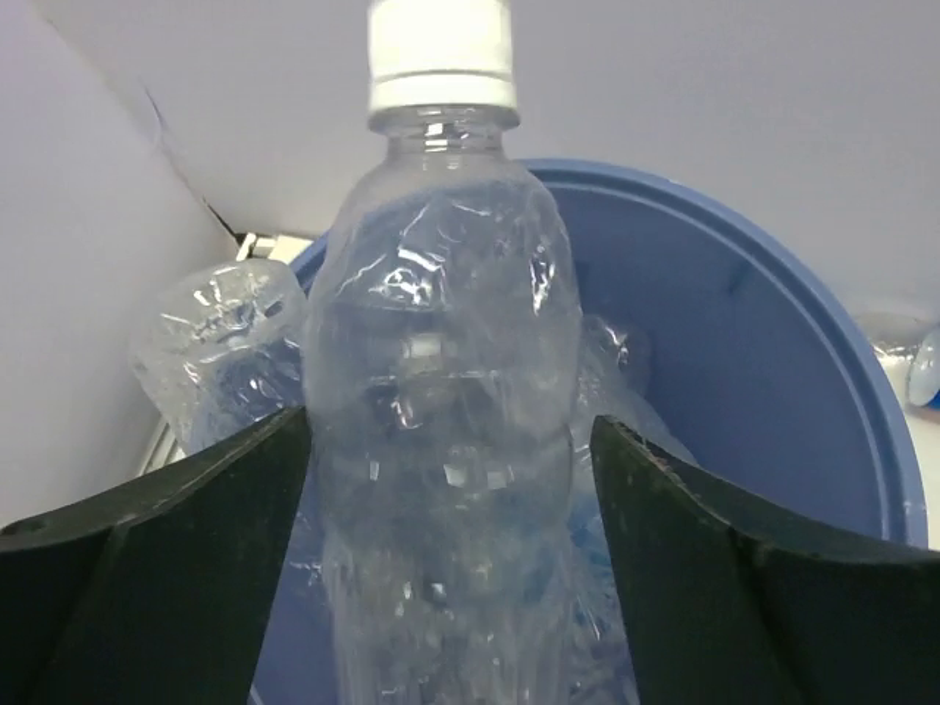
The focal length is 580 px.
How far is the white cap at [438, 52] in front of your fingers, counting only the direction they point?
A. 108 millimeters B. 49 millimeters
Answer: B.
